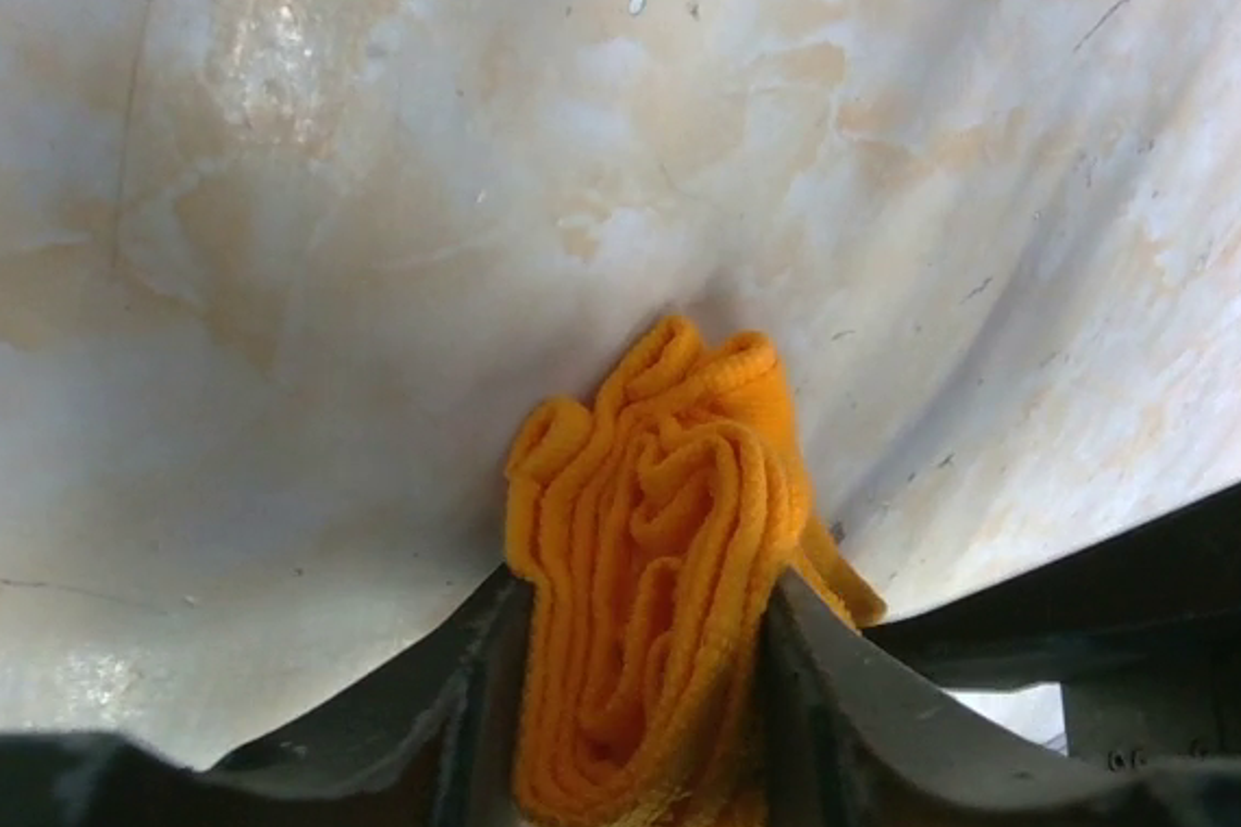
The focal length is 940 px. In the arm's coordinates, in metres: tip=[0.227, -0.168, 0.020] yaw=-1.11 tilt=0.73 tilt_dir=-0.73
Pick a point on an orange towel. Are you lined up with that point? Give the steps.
Orange towel: at (665, 521)
Where the gripper would land if lowered straight down: (591, 532)
Gap right in the image: about -0.005 m (as if seen from straight overhead; perspective puts the point's pixel right of the landing spot)
Gap up in the image: about 0.019 m
Image right, in the arm's axes = (cos(yaw), sin(yaw)) = (cos(-1.11), sin(-1.11)) = (0.445, -0.896)
Image up, in the arm's axes = (-sin(yaw), cos(yaw)) = (0.896, 0.445)
Move = gap right * image right + gap up * image up = -0.005 * (0.445, -0.896) + 0.019 * (0.896, 0.445) = (0.015, 0.013) m
Target = tip + move = (0.227, -0.168) + (0.015, 0.013) = (0.242, -0.155) m
Distance to move = sqrt(0.015^2 + 0.013^2) = 0.01985 m
Lined up (within 0.02 m)? 0.01985 < 0.02, so yes
